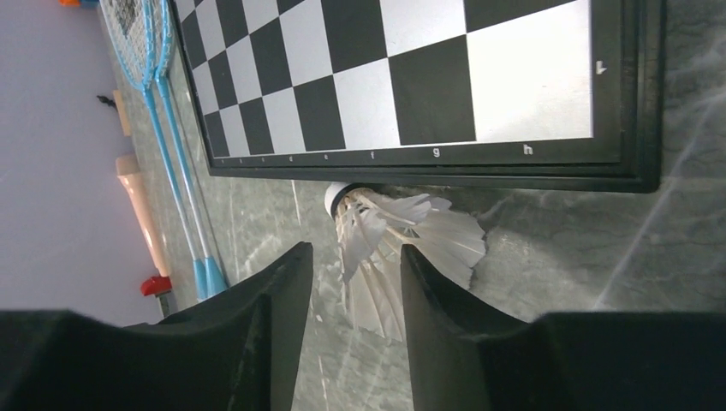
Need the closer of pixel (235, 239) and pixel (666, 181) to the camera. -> pixel (666, 181)
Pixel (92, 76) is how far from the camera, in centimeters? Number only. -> 61.4
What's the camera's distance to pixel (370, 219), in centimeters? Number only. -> 15.2
